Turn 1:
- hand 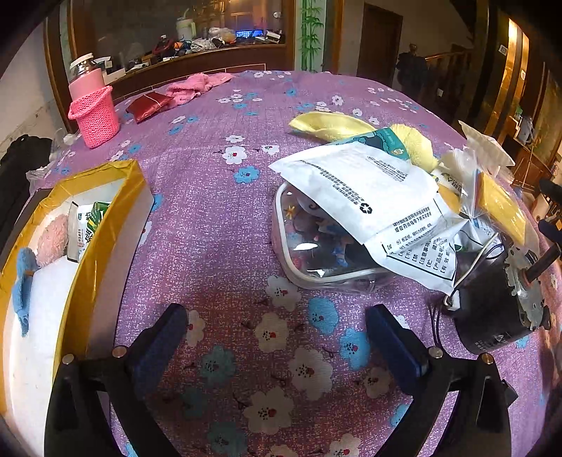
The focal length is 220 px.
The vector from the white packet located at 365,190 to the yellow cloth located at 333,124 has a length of 0.13 m.
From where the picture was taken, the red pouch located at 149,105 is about 0.30 m away.
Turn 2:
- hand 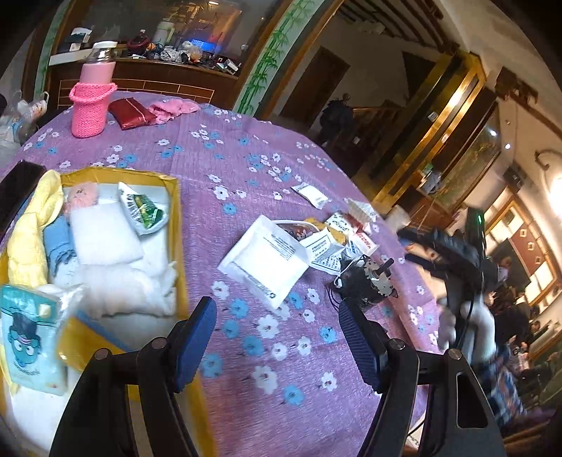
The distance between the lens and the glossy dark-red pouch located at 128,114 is 0.32 m.
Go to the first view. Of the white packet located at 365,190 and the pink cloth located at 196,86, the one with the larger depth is the pink cloth.
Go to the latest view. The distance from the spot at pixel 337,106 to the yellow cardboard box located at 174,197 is 3.31 m.
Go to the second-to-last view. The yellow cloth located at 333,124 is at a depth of 0.19 m.
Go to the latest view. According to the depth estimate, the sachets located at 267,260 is 0.23 m from the camera.
